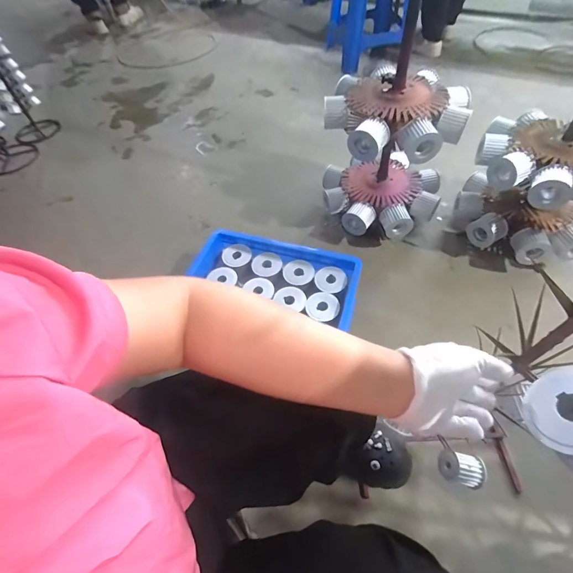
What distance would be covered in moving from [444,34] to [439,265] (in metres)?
1.42

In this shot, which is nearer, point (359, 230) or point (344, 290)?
point (344, 290)

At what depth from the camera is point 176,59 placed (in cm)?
192.5

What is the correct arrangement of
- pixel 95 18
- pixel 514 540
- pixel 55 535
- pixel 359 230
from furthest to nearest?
pixel 95 18, pixel 359 230, pixel 514 540, pixel 55 535

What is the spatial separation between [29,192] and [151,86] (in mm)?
825

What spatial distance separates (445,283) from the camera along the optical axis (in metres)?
0.92

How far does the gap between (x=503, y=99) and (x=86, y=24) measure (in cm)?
245.1

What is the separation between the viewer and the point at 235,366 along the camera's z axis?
11.37 inches

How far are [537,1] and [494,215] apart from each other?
148.7cm

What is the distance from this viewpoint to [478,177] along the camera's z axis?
38.52 inches

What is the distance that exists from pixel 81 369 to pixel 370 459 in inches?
22.51

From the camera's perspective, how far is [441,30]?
1570 mm

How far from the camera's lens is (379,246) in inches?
39.82

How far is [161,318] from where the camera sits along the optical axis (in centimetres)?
27.7

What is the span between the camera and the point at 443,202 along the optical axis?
1.13 m

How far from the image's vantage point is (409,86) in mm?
764

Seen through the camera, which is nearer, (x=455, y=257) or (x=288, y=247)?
(x=288, y=247)

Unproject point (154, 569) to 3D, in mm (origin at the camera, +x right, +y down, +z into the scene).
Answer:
(-90, 193, 225)

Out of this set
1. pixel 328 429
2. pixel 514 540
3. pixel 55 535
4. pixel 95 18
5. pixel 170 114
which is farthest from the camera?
pixel 95 18

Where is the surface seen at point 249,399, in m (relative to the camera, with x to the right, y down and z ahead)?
(-0.037, 0.113, 0.331)

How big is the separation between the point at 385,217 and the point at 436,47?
133.2 cm

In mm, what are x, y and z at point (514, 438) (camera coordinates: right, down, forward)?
(464, 309, 674)

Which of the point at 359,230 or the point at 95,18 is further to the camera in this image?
the point at 95,18
